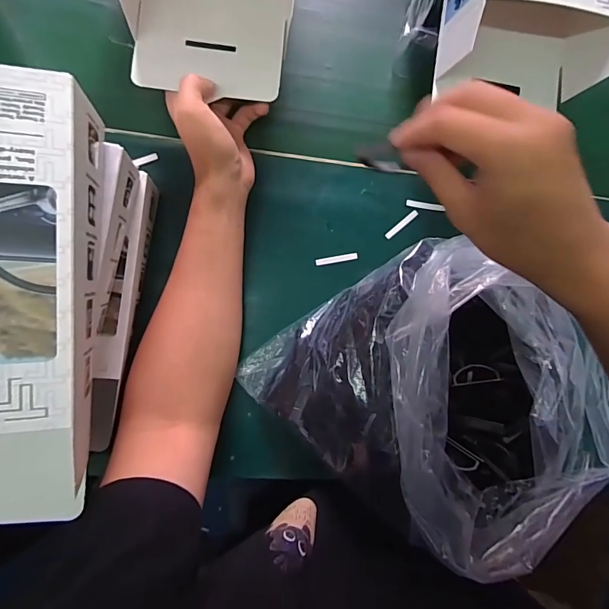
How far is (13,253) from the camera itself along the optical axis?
0.639 ft

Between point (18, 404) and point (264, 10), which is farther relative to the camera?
point (264, 10)

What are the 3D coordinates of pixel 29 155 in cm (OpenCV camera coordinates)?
(-13.0, -7.1, 19.2)

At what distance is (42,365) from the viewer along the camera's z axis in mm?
201

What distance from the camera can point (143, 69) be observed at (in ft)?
1.150

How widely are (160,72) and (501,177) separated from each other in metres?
0.319

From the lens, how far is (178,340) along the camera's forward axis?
1.138ft

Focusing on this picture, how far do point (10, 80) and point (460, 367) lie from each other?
1.345ft

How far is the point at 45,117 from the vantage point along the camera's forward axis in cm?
19.2

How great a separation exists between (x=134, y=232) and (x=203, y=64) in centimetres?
16.9

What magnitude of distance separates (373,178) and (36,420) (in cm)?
36.2

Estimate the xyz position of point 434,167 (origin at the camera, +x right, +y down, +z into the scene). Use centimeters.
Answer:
(7.6, -8.0, 22.1)

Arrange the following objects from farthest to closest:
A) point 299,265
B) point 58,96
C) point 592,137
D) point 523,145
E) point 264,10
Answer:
point 592,137 > point 299,265 > point 264,10 > point 58,96 > point 523,145

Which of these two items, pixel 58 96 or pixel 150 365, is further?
pixel 150 365

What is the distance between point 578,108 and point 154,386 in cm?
64.9

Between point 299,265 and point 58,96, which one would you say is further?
point 299,265

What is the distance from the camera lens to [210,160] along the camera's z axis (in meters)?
0.336

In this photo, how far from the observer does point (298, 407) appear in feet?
1.249

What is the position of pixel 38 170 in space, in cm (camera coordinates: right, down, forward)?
(-12.7, -6.4, 19.3)

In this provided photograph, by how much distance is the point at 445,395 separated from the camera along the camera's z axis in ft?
1.022

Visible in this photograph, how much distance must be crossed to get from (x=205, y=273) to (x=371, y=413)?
0.623 ft

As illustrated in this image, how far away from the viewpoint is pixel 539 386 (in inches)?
13.67

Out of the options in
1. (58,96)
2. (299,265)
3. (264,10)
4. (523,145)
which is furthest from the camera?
(299,265)
